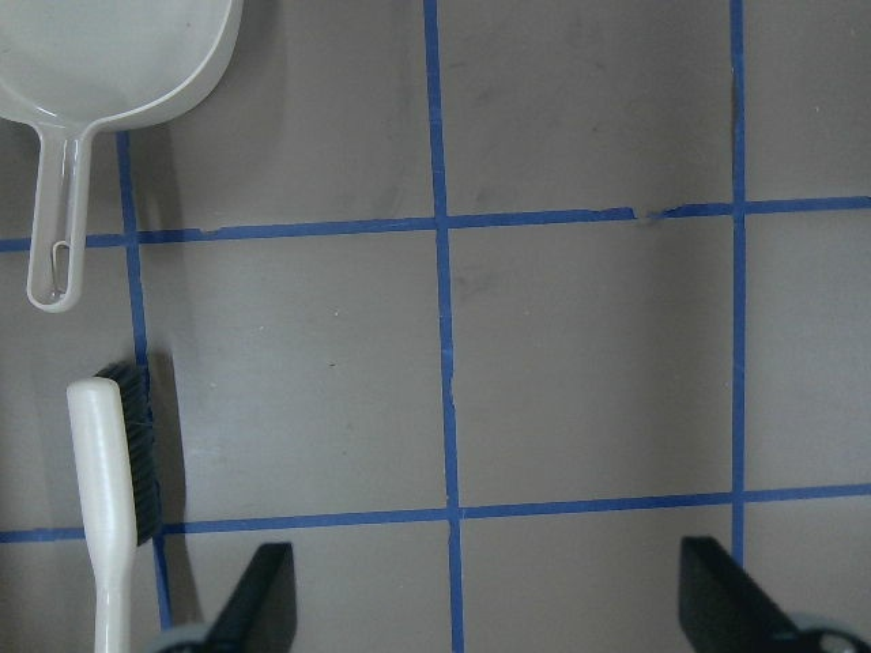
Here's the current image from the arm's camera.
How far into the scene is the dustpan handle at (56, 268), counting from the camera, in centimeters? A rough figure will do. 42 centimeters
